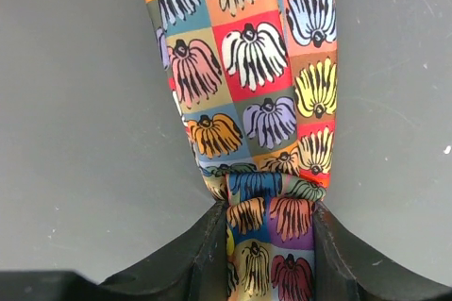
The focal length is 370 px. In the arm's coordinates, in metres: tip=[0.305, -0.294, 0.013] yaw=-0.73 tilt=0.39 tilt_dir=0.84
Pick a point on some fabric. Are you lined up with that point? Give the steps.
Fabric: at (241, 6)
Where the gripper would land: (270, 209)
Offset right in the image ≈ -0.008 m
Offset up in the image ≈ 0.078 m
Image right, in the arm's axes = (cos(yaw), sin(yaw)) = (cos(-0.73), sin(-0.73)) = (0.745, -0.667)
Image up, in the arm's axes = (-sin(yaw), cos(yaw)) = (0.667, 0.745)
Move = offset right * image right + offset up * image up = -0.008 * (0.745, -0.667) + 0.078 * (0.667, 0.745) = (0.046, 0.063) m
Target = tip + move = (0.305, -0.294) + (0.046, 0.063) = (0.351, -0.231) m
Length of the move = sqrt(0.046^2 + 0.063^2) = 0.078 m
Lined up (within 0.02 m)? 0.078 >= 0.02, so no
